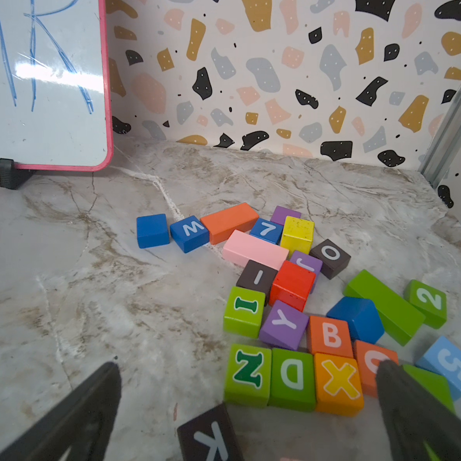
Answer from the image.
Prompt: Between the cube near (292,374) and the block near (401,317), which is further from where the shot was taken?
Response: block

Prompt: Give your best guess for how wide the cube near (292,374) is. Give it in centimetres. Number only.
Response: 2.8

